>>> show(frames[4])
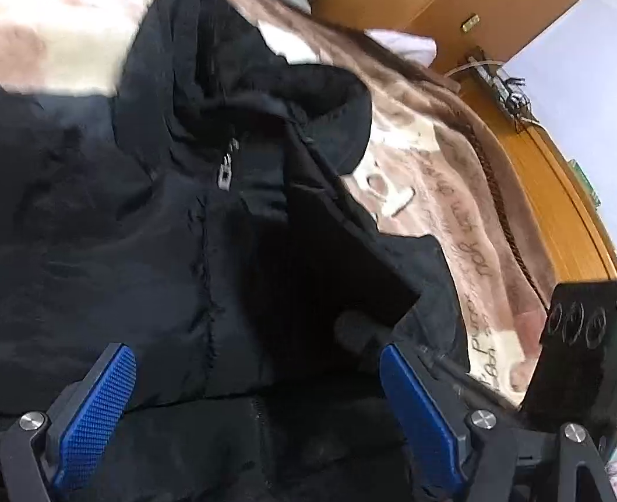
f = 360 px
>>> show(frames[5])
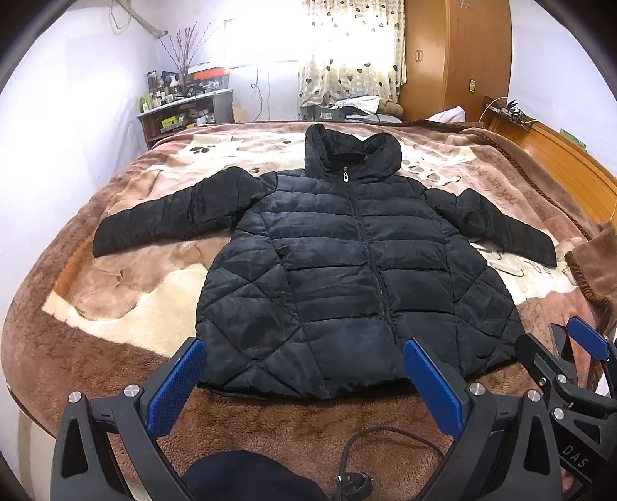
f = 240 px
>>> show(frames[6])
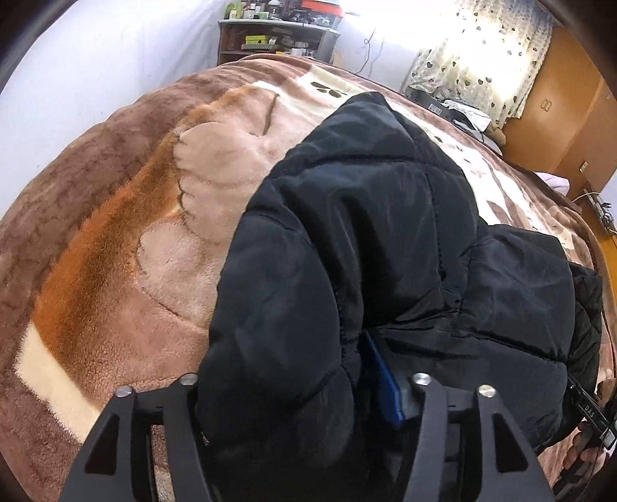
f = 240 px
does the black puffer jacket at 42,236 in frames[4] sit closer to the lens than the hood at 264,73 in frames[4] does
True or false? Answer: True.
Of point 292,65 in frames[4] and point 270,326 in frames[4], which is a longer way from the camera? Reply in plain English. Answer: Of point 292,65 in frames[4] and point 270,326 in frames[4], the more remote from the camera is point 292,65 in frames[4].
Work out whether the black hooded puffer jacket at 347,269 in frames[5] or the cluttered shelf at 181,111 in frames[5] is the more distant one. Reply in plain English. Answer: Between the black hooded puffer jacket at 347,269 in frames[5] and the cluttered shelf at 181,111 in frames[5], the more distant from the lens is the cluttered shelf.
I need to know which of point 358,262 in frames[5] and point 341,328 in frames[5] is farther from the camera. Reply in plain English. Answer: Of point 358,262 in frames[5] and point 341,328 in frames[5], the camera is farther from point 358,262 in frames[5].
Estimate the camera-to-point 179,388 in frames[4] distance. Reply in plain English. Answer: Point 179,388 in frames[4] appears at a camera distance of 7 inches.
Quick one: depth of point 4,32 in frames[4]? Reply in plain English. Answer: The distance between the lens and point 4,32 in frames[4] is 8 inches.
